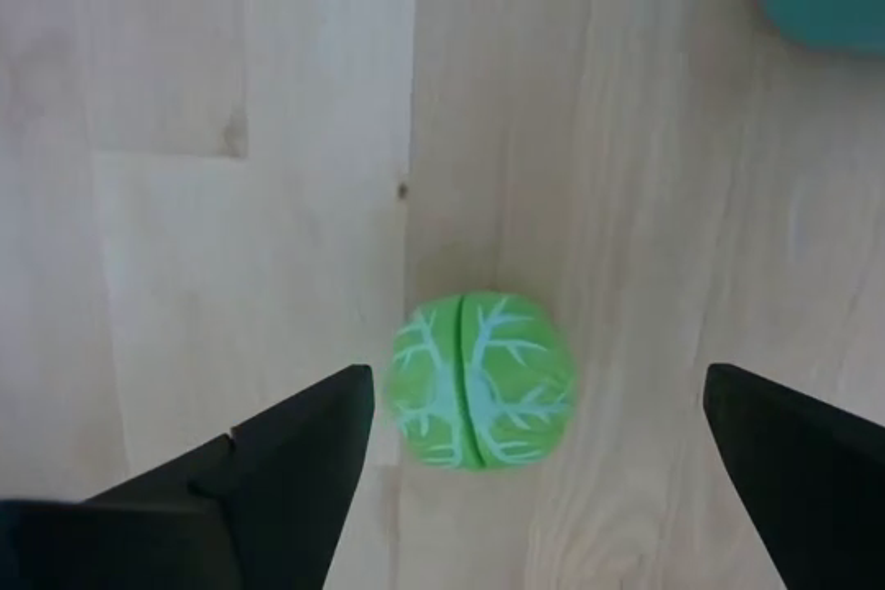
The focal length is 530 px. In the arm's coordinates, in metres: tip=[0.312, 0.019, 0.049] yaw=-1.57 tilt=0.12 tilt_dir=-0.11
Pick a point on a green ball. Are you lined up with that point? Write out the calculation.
Green ball: at (479, 394)
Where the gripper would land: (536, 358)
Gap right in the image ≈ -0.014 m
Gap up in the image ≈ -0.008 m
Image right, in the arm's axes = (cos(yaw), sin(yaw)) = (cos(-1.57), sin(-1.57)) = (0.001, -1.000)
Image up, in the arm's axes = (-sin(yaw), cos(yaw)) = (1.000, 0.001)
Move = gap right × image right + gap up × image up = -0.014 × (0.001, -1.000) + (-0.008) × (1.000, 0.001) = (-0.008, 0.014) m
Goal = tip + move = (0.312, 0.019) + (-0.008, 0.014) = (0.304, 0.033) m
Distance to move = √((-0.008)² + 0.014²) = 0.016 m
Lined up (within 0.02 m)? 0.016 < 0.02, so yes
